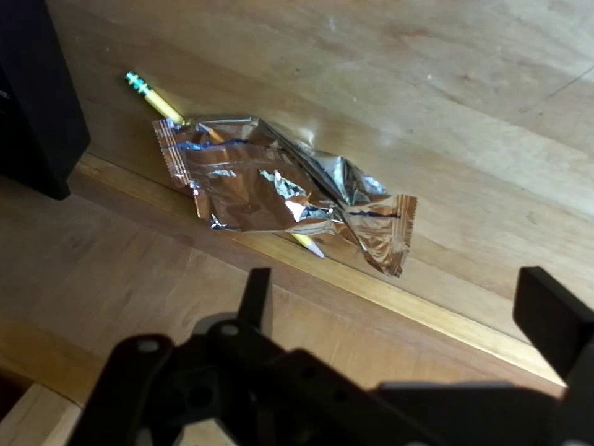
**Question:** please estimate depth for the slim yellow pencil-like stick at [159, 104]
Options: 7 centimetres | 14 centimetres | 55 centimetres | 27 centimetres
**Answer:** 27 centimetres

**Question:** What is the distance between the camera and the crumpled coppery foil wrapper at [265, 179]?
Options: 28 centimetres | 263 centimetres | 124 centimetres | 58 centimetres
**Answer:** 28 centimetres

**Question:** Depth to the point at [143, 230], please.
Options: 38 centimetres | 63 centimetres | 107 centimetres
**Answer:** 38 centimetres

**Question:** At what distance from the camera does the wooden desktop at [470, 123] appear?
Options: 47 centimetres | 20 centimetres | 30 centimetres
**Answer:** 20 centimetres

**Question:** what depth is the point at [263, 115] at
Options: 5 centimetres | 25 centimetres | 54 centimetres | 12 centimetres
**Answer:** 25 centimetres

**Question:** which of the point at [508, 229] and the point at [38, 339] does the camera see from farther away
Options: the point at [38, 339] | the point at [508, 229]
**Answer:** the point at [508, 229]

